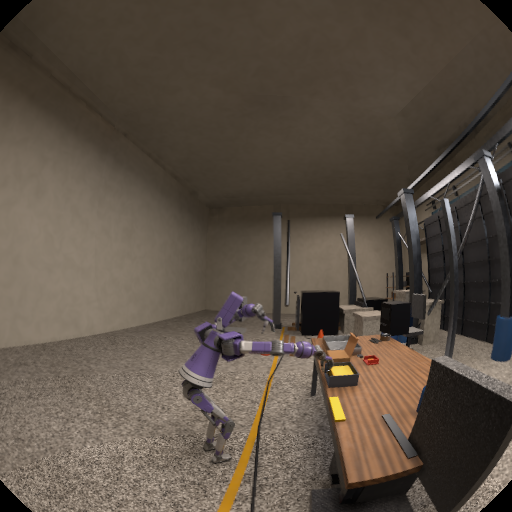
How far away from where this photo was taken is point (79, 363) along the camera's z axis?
2.30 m

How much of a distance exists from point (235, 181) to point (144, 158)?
404.7 centimetres

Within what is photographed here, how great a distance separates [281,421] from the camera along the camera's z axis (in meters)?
1.79

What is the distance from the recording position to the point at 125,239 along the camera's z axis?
5473 mm

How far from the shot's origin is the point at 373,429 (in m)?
0.64

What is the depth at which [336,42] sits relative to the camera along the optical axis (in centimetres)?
216.0

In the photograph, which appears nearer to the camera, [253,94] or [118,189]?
[253,94]

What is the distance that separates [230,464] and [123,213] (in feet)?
21.40

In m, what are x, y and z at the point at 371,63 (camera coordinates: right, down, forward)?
(2.432, -4.054, 2.435)

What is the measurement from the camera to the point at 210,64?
2908mm

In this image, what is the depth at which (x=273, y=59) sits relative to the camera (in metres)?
2.82

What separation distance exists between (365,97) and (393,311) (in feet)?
16.05

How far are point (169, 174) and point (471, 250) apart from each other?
10.77 metres

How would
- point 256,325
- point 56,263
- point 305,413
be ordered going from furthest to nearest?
point 256,325 → point 56,263 → point 305,413

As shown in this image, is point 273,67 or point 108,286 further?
point 108,286

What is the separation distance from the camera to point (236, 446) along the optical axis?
135.0 centimetres

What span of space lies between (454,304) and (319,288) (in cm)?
815.4

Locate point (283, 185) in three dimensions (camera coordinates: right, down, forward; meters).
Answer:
(1.255, -3.218, 8.929)

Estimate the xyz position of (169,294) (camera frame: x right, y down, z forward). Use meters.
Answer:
(-3.585, 1.596, 7.883)

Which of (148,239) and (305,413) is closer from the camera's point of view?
(305,413)

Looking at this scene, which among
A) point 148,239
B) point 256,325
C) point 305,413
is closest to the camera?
point 305,413

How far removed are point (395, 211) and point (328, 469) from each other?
12.58 meters

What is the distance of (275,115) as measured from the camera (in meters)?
4.62
